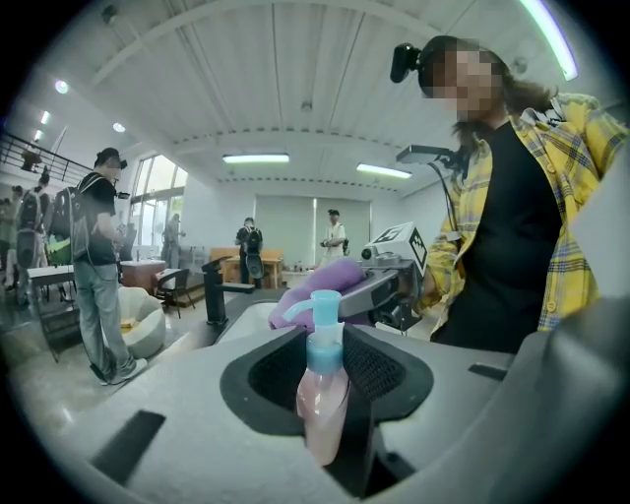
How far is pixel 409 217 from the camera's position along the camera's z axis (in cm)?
417.3

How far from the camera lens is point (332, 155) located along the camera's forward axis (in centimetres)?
274.4

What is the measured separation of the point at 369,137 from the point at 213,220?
4377mm

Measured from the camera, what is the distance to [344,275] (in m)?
0.172

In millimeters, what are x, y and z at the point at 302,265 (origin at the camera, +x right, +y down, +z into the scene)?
(-541, 361, 4332)

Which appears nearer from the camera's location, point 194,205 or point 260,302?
point 260,302

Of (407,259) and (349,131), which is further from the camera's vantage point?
(349,131)

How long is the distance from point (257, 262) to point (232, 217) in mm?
2094

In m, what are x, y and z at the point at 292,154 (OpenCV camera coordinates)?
(-0.583, -2.044, 2.713)

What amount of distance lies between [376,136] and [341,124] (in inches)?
25.79

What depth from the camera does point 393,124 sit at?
5.693 ft

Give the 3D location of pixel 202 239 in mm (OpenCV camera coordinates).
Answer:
(-3410, -384, 3608)

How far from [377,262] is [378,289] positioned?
6.1cm

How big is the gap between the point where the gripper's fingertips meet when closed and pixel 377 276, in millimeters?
100

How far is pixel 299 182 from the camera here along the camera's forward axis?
13.347 ft

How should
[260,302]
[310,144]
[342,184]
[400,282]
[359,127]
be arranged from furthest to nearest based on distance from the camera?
[342,184]
[310,144]
[359,127]
[260,302]
[400,282]

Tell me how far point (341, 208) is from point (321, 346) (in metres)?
4.553

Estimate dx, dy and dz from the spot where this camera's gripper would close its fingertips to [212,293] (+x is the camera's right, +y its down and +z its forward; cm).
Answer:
(-31.8, 6.3, 25.1)

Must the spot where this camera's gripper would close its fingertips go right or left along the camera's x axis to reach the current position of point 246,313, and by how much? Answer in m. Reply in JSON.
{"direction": "left", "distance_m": 0.284}

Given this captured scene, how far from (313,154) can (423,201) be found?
10.648 feet

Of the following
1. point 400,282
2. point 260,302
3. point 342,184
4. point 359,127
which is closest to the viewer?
point 400,282

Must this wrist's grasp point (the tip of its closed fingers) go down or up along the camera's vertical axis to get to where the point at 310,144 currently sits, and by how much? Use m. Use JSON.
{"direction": "up", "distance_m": 2.084}

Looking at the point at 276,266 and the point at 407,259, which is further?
the point at 276,266

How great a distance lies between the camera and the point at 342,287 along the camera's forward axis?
168 millimetres

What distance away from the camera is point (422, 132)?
1.746 metres

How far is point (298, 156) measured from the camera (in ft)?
9.159

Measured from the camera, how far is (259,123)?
5.932 feet
